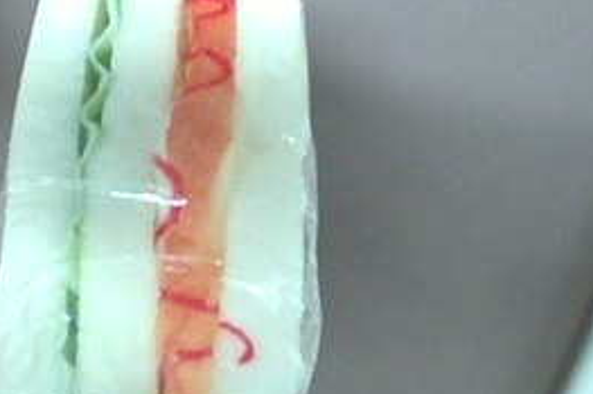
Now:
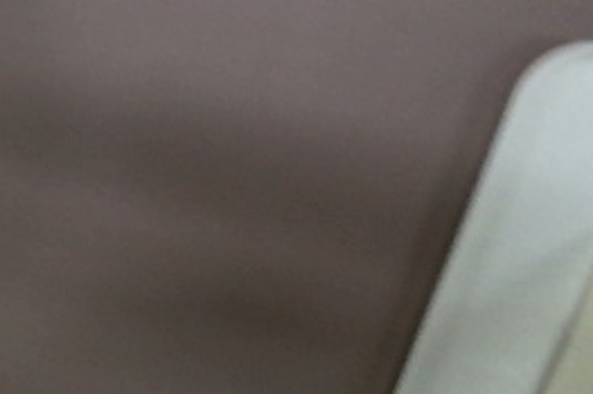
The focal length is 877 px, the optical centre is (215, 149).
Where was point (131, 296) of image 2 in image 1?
hidden
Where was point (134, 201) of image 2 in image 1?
hidden
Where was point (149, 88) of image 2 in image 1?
out of view
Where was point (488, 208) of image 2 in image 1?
out of view
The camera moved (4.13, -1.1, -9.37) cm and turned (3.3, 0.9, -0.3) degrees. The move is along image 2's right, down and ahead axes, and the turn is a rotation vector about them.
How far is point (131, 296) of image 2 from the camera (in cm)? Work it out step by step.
In image 1: hidden, so can't triangulate
Estimated depth: about 41.7 cm
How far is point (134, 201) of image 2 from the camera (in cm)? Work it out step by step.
In image 1: hidden, so can't triangulate
Estimated depth: about 40.8 cm
